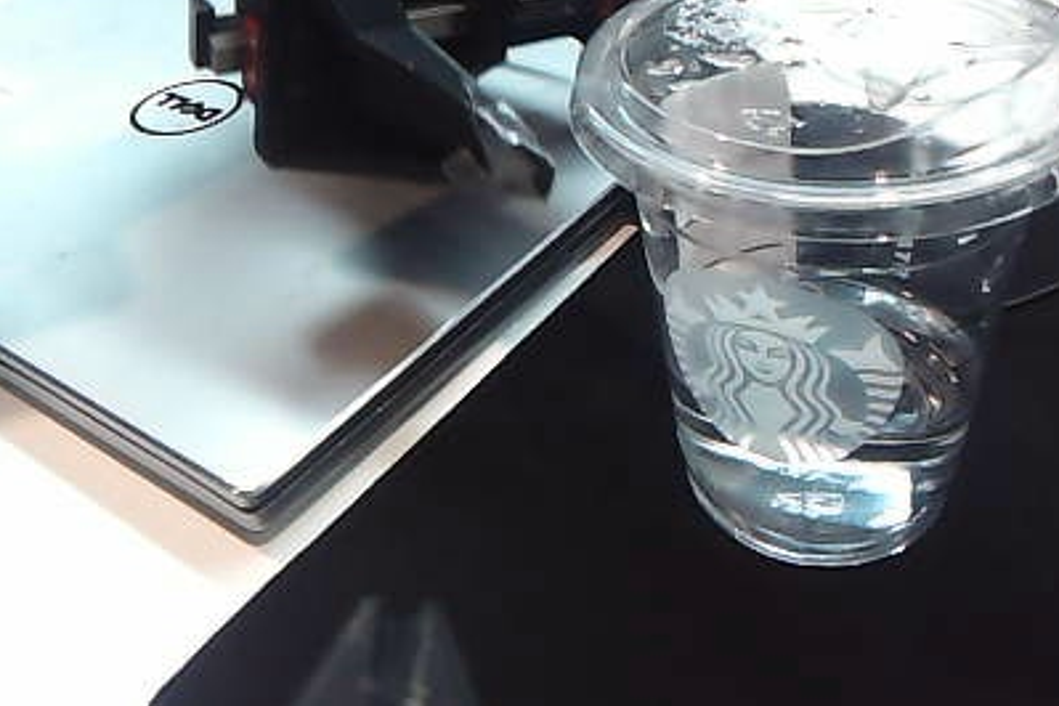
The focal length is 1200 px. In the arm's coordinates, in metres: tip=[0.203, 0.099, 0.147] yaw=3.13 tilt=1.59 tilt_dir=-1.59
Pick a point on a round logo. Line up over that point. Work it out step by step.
Round logo: pixel (187, 110)
Spot straight below the gripper: below the image
Offset right in the image ≈ -0.122 m
Offset up in the image ≈ 0.318 m
Image right, in the arm's axes = (cos(yaw), sin(yaw)) = (cos(3.13), sin(3.13)) = (-1.000, 0.012)
Image up, in the arm's axes = (-sin(yaw), cos(yaw)) = (-0.012, -1.000)
Move = offset right · image right + offset up · image up = -0.122 · (-1.000, 0.012) + 0.318 · (-0.012, -1.000) = (0.118, -0.319) m
Target = tip + move = (0.203, 0.099) + (0.118, -0.319) = (0.321, -0.220) m
Distance to move = √(0.118² + (-0.319)²) = 0.340 m
Lined up already (within 0.02 m)? 0.340 ≥ 0.02, so no
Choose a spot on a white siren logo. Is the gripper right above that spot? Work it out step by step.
White siren logo: pixel (781, 367)
Spot straight below the gripper: below the image
Offset right in the image ≈ 0.051 m
Offset up in the image ≈ 0.112 m
Image right, in the arm's axes = (cos(yaw), sin(yaw)) = (cos(3.13), sin(3.13)) = (-1.000, 0.012)
Image up, in the arm's axes = (-sin(yaw), cos(yaw)) = (-0.012, -1.000)
Move = offset right · image right + offset up · image up = 0.051 · (-1.000, 0.012) + 0.112 · (-0.012, -1.000) = (-0.052, -0.111) m
Target = tip + move = (0.203, 0.099) + (-0.052, -0.111) = (0.151, -0.012) m
Distance to move = √((-0.052)² + (-0.111)²) = 0.123 m
Lined up (within 0.02 m)? 0.123 ≥ 0.02, so no
